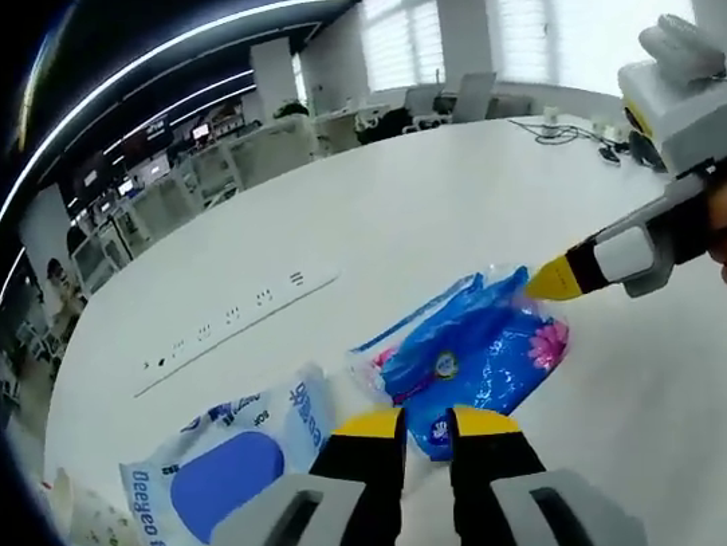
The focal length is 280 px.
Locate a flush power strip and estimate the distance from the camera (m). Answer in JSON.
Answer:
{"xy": [235, 319], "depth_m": 0.286}

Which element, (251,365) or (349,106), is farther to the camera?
(349,106)

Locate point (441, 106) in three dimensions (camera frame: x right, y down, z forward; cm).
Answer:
(59.4, -141.9, 204.3)

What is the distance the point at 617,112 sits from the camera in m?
1.07

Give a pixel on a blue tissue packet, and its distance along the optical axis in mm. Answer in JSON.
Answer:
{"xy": [476, 352], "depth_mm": 172}

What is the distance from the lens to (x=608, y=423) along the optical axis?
0.353 ft

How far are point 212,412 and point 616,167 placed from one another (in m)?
0.81

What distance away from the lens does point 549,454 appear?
112 mm

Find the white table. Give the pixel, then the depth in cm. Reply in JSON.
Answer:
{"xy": [496, 199], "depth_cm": 36.9}

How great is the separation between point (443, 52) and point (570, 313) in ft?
10.15

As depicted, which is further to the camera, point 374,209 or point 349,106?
point 349,106

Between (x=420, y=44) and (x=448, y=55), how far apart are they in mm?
561

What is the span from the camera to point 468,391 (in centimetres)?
15.6

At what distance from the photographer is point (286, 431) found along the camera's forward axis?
6.34 inches

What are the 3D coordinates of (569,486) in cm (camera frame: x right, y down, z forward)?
(4.5, 5.0, 3.9)

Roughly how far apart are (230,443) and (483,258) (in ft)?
0.92

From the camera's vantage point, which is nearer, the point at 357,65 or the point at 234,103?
the point at 357,65

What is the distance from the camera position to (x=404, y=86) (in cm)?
305.4

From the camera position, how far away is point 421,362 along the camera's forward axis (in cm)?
15.5

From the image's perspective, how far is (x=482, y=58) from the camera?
185.5cm

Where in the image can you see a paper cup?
(87, 514)
